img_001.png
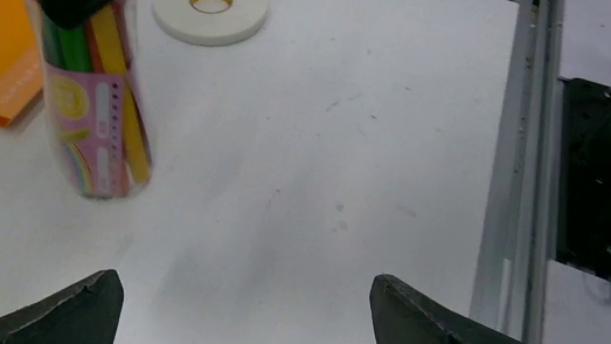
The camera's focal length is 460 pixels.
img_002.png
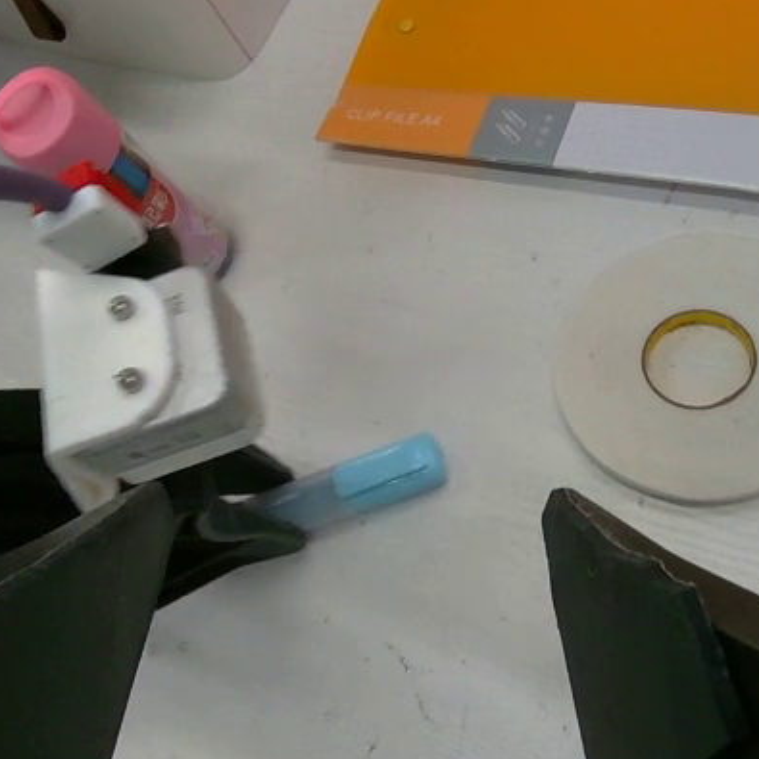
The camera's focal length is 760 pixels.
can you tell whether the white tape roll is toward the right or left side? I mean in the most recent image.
Right.

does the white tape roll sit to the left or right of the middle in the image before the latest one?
Left.

